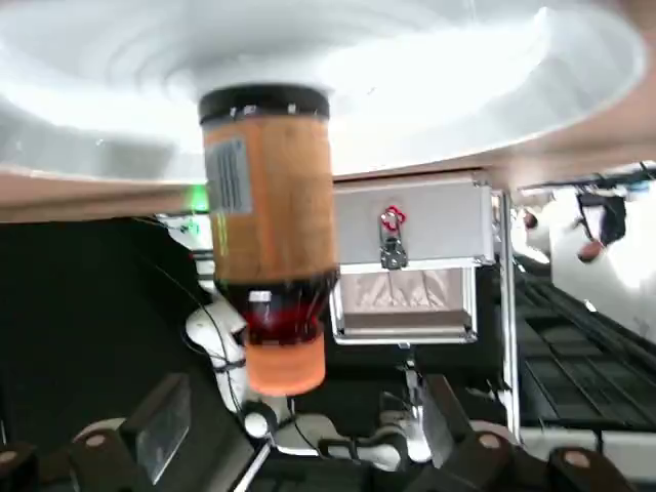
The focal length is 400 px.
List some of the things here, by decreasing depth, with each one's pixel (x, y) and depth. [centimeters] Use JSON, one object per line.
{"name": "silver metal plate", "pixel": [448, 222], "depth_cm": 49.8}
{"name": "brown bottle", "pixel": [268, 155], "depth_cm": 12.1}

